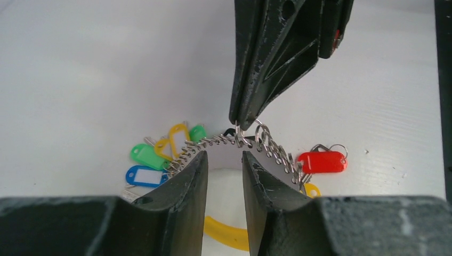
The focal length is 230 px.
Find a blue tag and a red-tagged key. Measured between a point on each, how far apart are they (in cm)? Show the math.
Blue tag: at (143, 176), depth ≈ 25.1 cm
Red-tagged key: at (324, 162), depth ≈ 23.1 cm
Offset in the image plane ≈ 19.0 cm
Depth offset = 25.1 - 23.1 = 2.0 cm
Total distance = √(offset in the image plane² + depth offset²) = √(19.0² + 2.0²) = 19.1 cm
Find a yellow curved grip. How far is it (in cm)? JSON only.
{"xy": [231, 236], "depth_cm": 19.9}
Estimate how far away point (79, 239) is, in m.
0.030
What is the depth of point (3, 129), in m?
0.301
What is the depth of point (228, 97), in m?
0.286
